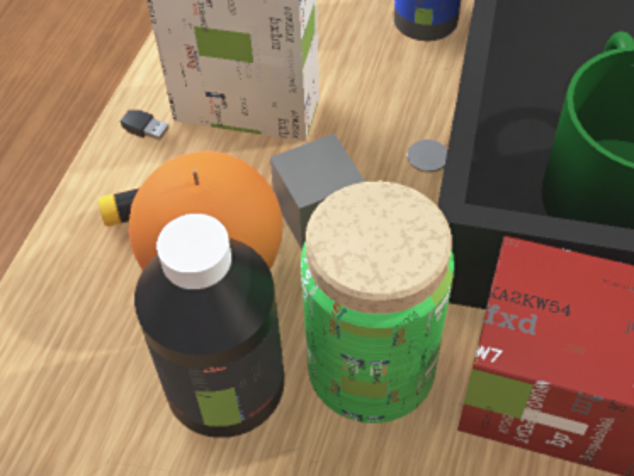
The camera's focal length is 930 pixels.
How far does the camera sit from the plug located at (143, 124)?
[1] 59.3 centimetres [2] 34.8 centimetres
[1] 59.3 centimetres
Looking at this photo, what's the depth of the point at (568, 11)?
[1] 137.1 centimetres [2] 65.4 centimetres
[2] 65.4 centimetres
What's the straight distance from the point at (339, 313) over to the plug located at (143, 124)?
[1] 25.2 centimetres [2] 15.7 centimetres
[1] 25.2 centimetres
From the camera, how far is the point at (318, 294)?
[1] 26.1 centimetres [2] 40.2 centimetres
[2] 40.2 centimetres
